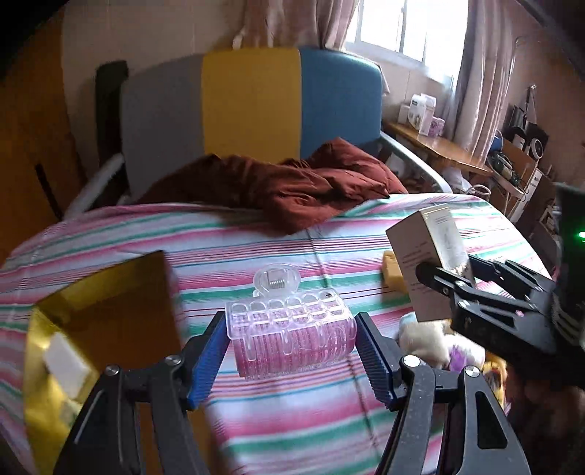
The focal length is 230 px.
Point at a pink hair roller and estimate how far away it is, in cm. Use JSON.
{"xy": [293, 334], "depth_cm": 10.4}
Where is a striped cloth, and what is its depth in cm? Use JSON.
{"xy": [293, 249], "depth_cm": 32.9}
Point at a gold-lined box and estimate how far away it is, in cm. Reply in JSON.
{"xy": [106, 292], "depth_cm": 23.6}
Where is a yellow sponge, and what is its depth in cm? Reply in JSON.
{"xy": [391, 269], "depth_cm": 28.3}
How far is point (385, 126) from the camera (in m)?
1.042
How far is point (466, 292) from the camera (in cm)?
11.6
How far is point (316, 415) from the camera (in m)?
0.178
